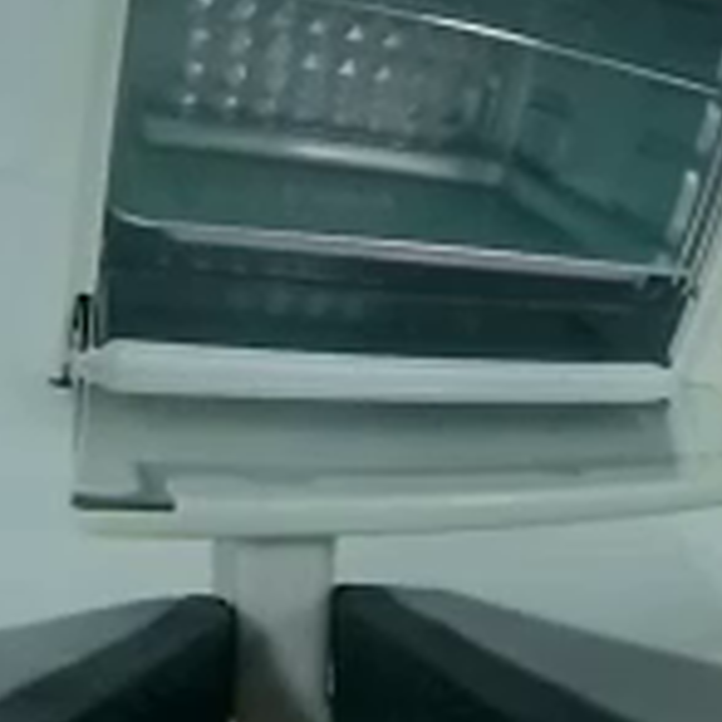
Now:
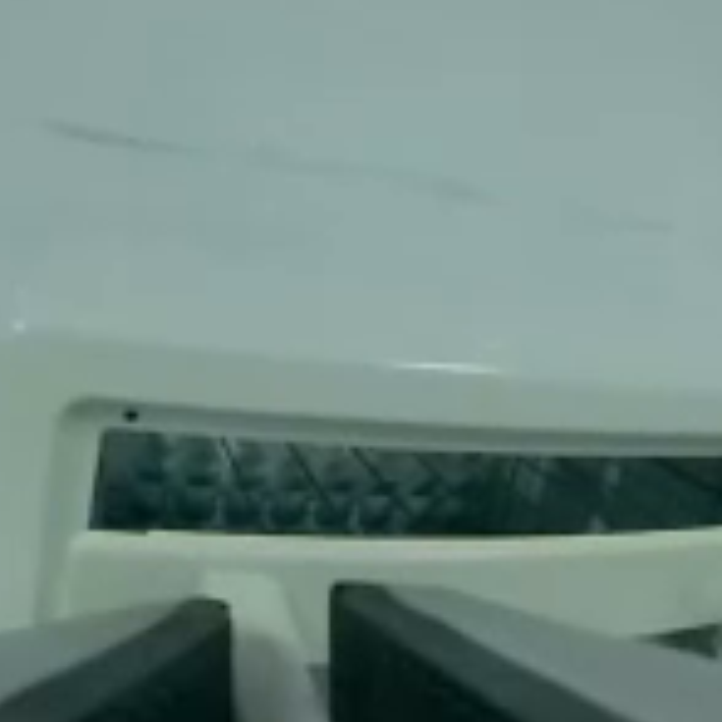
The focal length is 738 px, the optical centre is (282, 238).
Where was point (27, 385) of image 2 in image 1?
out of view
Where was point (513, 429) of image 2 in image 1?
out of view
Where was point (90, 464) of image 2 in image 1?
out of view
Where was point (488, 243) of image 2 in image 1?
out of view
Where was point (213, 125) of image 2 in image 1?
out of view
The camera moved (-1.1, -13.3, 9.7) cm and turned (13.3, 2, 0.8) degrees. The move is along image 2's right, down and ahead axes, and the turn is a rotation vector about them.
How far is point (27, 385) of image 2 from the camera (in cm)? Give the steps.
Same point in image 1: out of view, so can't triangulate
Depth by eye ≈ 15.1 cm
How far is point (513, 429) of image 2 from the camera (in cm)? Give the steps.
Same point in image 1: out of view, so can't triangulate
Depth by eye ≈ 18.5 cm
